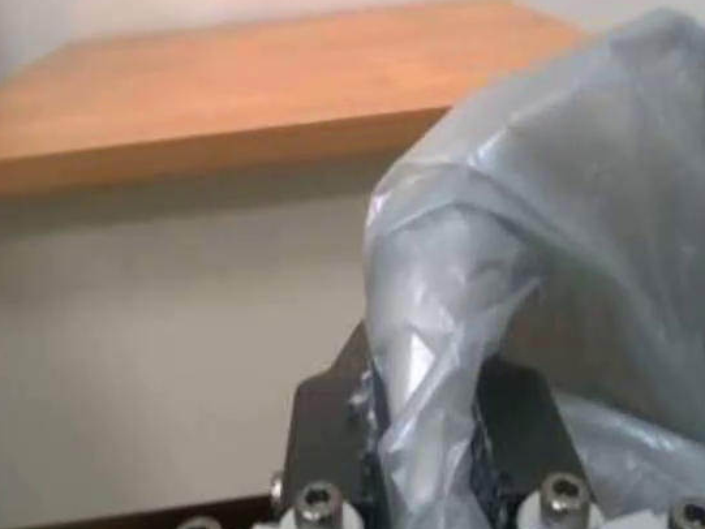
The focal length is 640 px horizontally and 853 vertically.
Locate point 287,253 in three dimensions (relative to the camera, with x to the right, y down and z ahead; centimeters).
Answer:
(-3.2, -0.4, 32.0)

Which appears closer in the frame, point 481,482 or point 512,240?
point 481,482

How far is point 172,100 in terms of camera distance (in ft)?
1.15

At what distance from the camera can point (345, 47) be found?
1.444ft

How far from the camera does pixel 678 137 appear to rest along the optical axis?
15.6cm

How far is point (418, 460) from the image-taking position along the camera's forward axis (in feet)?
0.37

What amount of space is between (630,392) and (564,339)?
26 millimetres

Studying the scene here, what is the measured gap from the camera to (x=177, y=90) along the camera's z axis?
0.37 m

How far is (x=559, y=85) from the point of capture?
0.15 metres

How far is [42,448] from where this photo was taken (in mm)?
343

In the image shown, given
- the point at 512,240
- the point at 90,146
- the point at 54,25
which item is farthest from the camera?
the point at 54,25

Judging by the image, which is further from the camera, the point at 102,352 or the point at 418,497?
the point at 102,352

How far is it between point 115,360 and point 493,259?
25.2 cm

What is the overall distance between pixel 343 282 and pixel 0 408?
189mm

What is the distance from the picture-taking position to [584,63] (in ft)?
0.50

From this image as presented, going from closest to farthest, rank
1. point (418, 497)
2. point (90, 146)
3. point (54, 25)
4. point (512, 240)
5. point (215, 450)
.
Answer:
point (418, 497) < point (512, 240) < point (90, 146) < point (215, 450) < point (54, 25)

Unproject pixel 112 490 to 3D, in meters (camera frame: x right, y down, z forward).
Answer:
(-0.135, 0.096, 0.354)

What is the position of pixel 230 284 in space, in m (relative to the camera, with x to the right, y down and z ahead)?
(-0.062, 0.008, 0.323)

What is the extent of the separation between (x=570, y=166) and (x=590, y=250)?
16mm

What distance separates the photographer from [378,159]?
30.9cm

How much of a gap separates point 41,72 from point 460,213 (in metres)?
0.43

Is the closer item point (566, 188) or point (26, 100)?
point (566, 188)

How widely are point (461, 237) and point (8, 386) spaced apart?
288 mm
